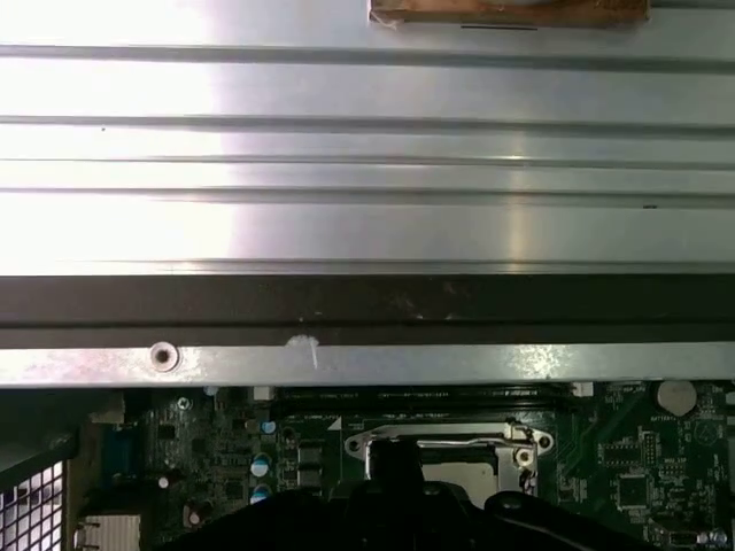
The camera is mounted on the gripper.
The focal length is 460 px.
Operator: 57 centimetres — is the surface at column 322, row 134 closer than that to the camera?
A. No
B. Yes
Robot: B. Yes
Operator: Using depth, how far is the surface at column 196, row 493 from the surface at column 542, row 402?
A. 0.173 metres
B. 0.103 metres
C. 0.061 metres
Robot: A. 0.173 metres
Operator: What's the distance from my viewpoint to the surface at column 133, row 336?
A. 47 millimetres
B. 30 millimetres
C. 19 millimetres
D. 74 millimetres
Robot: D. 74 millimetres
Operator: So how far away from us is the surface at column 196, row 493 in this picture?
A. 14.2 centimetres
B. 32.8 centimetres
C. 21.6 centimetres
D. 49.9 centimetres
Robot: C. 21.6 centimetres
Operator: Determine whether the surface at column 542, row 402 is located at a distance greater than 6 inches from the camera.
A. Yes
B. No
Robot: A. Yes
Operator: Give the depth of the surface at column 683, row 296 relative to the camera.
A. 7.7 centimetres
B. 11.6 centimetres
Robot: A. 7.7 centimetres
